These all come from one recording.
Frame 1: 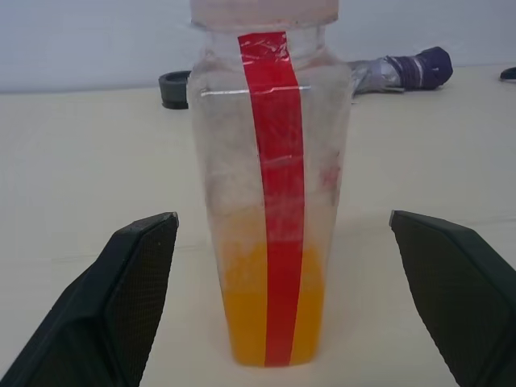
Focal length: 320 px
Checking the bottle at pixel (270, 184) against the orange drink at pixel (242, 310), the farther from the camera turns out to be the orange drink.
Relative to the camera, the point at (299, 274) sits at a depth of 11.3 cm.
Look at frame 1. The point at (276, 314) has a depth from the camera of 12.4 cm.
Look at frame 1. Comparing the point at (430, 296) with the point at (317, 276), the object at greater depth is the point at (317, 276).
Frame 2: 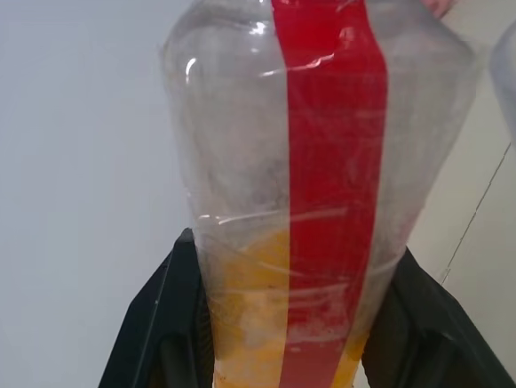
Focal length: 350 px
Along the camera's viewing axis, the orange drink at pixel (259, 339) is 6.7 cm out.
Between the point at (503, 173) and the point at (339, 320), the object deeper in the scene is the point at (503, 173).
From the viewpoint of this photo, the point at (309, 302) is 6.2 cm away.
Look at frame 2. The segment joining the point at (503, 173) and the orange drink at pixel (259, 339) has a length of 28.7 cm.
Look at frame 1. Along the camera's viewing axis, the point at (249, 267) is 11.1 cm out.
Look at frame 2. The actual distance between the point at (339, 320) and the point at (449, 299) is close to 2.1 cm.
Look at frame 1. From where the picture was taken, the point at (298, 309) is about 12.4 cm away.
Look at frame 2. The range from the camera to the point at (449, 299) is 6.5 cm.
